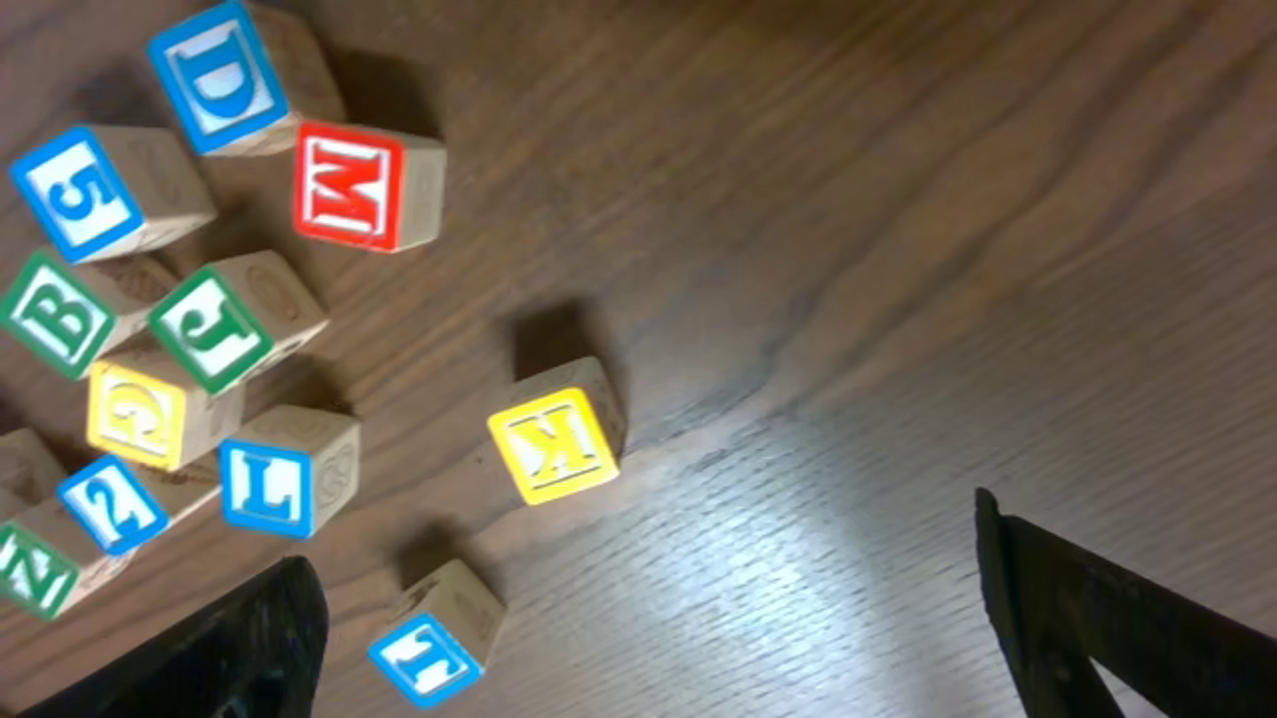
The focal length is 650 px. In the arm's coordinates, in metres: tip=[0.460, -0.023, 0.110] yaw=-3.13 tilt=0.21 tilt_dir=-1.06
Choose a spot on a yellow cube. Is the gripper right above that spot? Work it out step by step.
Yellow cube: at (156, 419)
Where the gripper would land: (671, 376)
Offset right in the picture ≈ -0.156 m
Offset up in the picture ≈ -0.011 m
Picture right, in the arm's axes = (cos(yaw), sin(yaw)) = (cos(-3.13), sin(-3.13)) = (-1.000, -0.012)
Picture up, in the arm's axes = (-sin(yaw), cos(yaw)) = (0.012, -1.000)
Move = offset right · picture right + offset up · picture up = -0.156 · (-1.000, -0.012) + (-0.011) · (0.012, -1.000) = (0.156, 0.013) m
Target = tip + move = (0.460, -0.023) + (0.156, 0.013) = (0.616, -0.010) m
Distance to move = √(0.156² + 0.013²) = 0.157 m
Lined up (within 0.02 m)? 0.157 ≥ 0.02, so no
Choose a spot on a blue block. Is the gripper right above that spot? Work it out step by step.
Blue block: at (210, 60)
Where the gripper would land: (671, 376)
Offset right in the picture ≈ -0.118 m
Offset up in the picture ≈ 0.089 m
Picture right, in the arm's axes = (cos(yaw), sin(yaw)) = (cos(-3.13), sin(-3.13)) = (-1.000, -0.012)
Picture up, in the arm's axes = (-sin(yaw), cos(yaw)) = (0.012, -1.000)
Move = offset right · picture right + offset up · picture up = -0.118 · (-1.000, -0.012) + 0.089 · (0.012, -1.000) = (0.119, -0.088) m
Target = tip + move = (0.460, -0.023) + (0.119, -0.088) = (0.579, -0.111) m
Distance to move = √(0.119² + (-0.088)²) = 0.148 m
Lined up (within 0.02 m)? 0.148 ≥ 0.02, so no
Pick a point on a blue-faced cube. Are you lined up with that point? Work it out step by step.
Blue-faced cube: at (290, 457)
Where the gripper would land: (671, 376)
Offset right in the picture ≈ -0.114 m
Offset up in the picture ≈ -0.022 m
Picture right, in the arm's axes = (cos(yaw), sin(yaw)) = (cos(-3.13), sin(-3.13)) = (-1.000, -0.012)
Picture up, in the arm's axes = (-sin(yaw), cos(yaw)) = (0.012, -1.000)
Move = offset right · picture right + offset up · picture up = -0.114 · (-1.000, -0.012) + (-0.022) · (0.012, -1.000) = (0.114, 0.023) m
Target = tip + move = (0.460, -0.023) + (0.114, 0.023) = (0.574, 0.000) m
Distance to move = √(0.114² + 0.023²) = 0.116 m
Lined up (within 0.02 m)? 0.116 ≥ 0.02, so no
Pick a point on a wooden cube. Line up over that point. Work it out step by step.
Wooden cube: at (108, 182)
Where the gripper would land: (671, 376)
Offset right in the picture ≈ -0.154 m
Offset up in the picture ≈ 0.059 m
Picture right, in the arm's axes = (cos(yaw), sin(yaw)) = (cos(-3.13), sin(-3.13)) = (-1.000, -0.012)
Picture up, in the arm's axes = (-sin(yaw), cos(yaw)) = (0.012, -1.000)
Move = offset right · picture right + offset up · picture up = -0.154 · (-1.000, -0.012) + 0.059 · (0.012, -1.000) = (0.155, -0.057) m
Target = tip + move = (0.460, -0.023) + (0.155, -0.057) = (0.615, -0.080) m
Distance to move = √(0.155² + (-0.057)²) = 0.165 m
Lined up before the move (within 0.02 m)? 0.165 ≥ 0.02, so no
